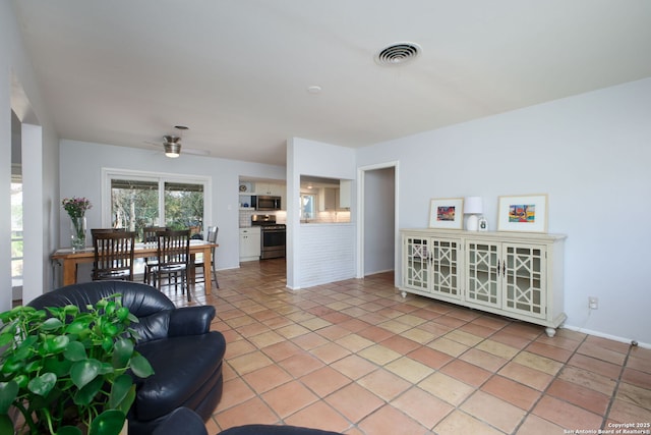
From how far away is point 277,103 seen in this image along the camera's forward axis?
3.13m

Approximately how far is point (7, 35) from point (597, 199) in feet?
15.2

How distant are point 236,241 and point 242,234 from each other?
681mm

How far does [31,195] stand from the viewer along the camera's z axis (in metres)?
2.73

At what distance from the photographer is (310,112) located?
3400 millimetres

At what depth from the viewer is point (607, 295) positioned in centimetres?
280

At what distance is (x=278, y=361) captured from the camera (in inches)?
93.4

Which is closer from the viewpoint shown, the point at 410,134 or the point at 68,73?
the point at 68,73

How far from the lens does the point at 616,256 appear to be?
2.75 m

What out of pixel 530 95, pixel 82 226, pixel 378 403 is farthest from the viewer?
pixel 82 226

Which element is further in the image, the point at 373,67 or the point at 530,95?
the point at 530,95

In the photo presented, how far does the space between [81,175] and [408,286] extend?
5544mm

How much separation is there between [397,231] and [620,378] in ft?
9.39

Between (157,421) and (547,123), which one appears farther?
(547,123)

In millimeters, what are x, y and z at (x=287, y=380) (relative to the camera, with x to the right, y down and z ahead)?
(-277, 1182, 2102)

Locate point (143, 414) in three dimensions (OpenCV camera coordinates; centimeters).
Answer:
(-84, 91, 134)

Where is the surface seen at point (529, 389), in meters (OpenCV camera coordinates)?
(1.39, 1.17, 1.98)

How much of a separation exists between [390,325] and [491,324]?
1.11 m

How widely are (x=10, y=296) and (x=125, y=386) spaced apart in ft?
5.05

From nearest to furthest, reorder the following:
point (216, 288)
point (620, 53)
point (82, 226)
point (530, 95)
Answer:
point (620, 53) < point (530, 95) < point (82, 226) < point (216, 288)

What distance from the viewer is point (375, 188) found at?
5648 mm

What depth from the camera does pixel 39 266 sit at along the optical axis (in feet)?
9.01

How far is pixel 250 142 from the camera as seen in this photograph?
4.79m
